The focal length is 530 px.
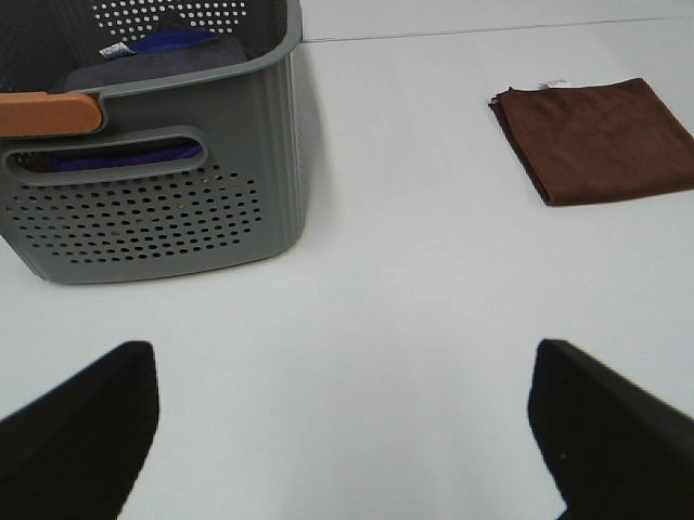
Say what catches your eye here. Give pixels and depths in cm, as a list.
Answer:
- orange grip [49, 114]: 28.6 cm

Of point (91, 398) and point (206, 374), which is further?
point (206, 374)

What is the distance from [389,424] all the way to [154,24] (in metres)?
0.475

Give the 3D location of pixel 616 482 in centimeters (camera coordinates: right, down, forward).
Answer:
(4.5, 4.0, 8.9)

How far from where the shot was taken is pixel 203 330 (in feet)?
1.321

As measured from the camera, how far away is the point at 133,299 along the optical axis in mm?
422

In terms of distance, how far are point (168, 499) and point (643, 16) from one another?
729 millimetres

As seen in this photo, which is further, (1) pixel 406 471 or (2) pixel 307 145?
(2) pixel 307 145

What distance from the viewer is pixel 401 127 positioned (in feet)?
1.800

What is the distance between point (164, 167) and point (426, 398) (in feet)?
0.754

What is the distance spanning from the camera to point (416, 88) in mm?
590

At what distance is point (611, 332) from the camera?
0.394m

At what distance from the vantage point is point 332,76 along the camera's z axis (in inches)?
23.82

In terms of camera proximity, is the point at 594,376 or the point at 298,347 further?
the point at 298,347

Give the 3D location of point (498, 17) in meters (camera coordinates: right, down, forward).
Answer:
(0.191, -0.273, 0.674)

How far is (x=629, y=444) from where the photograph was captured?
85 mm

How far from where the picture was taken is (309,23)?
68.1 centimetres

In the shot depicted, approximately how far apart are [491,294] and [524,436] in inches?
4.40
